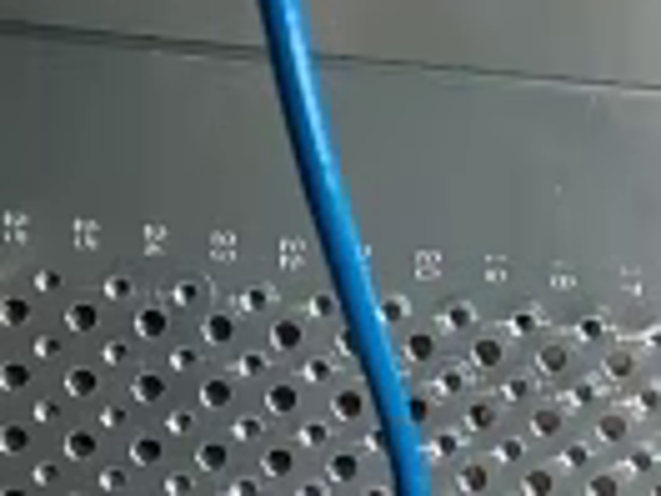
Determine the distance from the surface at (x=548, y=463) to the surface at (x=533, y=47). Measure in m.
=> They're about 0.12m apart.
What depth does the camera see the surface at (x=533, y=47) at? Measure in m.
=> The camera is 0.43m from the surface at (x=533, y=47).
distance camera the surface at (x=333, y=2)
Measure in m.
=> Maybe 0.43m.
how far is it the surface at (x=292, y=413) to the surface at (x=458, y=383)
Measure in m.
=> ~0.05m
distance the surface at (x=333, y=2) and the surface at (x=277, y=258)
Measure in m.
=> Around 0.07m.
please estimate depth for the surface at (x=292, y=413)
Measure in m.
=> Its depth is about 0.45m.
